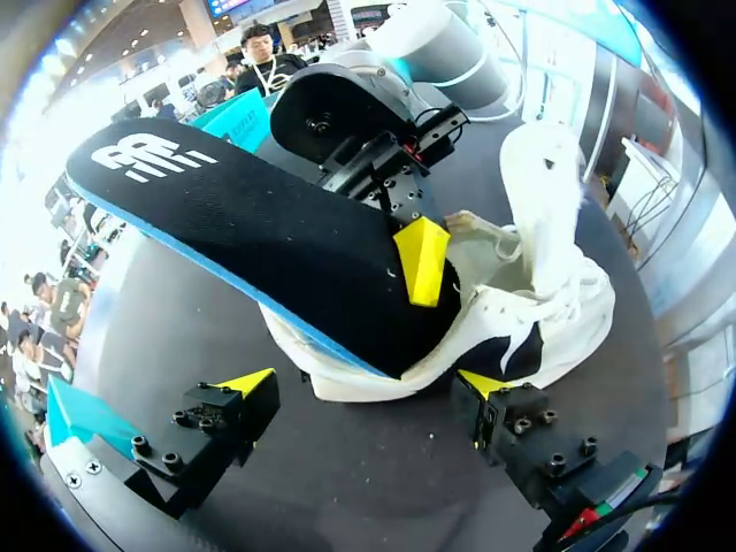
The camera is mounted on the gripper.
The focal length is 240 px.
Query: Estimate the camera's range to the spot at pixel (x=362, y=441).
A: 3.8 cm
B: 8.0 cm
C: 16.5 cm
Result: C
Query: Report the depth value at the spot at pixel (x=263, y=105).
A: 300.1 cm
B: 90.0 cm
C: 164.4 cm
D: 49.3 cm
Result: D
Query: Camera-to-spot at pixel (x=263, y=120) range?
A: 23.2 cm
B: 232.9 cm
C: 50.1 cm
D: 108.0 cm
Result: C
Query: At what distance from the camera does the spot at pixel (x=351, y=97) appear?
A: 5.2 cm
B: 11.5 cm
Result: B
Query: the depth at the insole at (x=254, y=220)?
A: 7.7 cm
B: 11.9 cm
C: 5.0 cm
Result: A
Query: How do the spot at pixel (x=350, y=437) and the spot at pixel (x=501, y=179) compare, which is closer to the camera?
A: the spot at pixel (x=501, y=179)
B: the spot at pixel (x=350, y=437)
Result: B
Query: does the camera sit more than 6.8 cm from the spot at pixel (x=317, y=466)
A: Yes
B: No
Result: A
